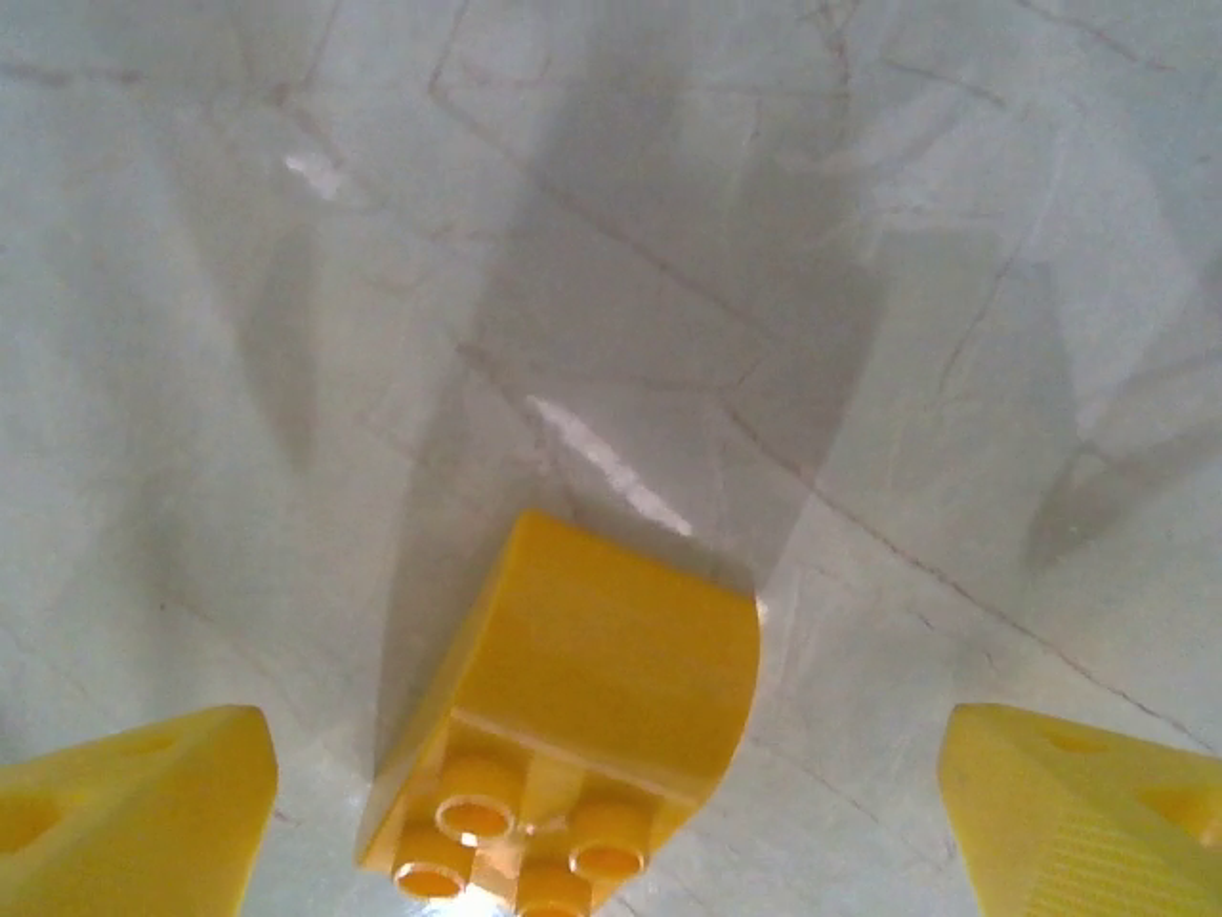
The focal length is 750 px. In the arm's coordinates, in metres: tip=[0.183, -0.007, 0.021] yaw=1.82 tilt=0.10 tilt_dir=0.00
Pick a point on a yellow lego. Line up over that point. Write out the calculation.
Yellow lego: at (579, 725)
Where the gripper would land: (606, 744)
Gap right in the picture ≈ -0.003 m
Gap up in the picture ≈ 0.016 m
Picture right, in the arm's axes = (cos(yaw), sin(yaw)) = (cos(1.82), sin(1.82)) = (-0.247, 0.969)
Picture up, in the arm's axes = (-sin(yaw), cos(yaw)) = (-0.969, -0.247)
Move = gap right × picture right + gap up × picture up = -0.003 × (-0.247, 0.969) + 0.016 × (-0.969, -0.247) = (-0.015, -0.007) m
Goal = tip + move = (0.183, -0.007) + (-0.015, -0.007) = (0.168, -0.014) m
Length of the move = √((-0.015)² + (-0.007)²) = 0.017 m
Lined up before moving (within 0.02 m)? 0.017 < 0.02, so yes
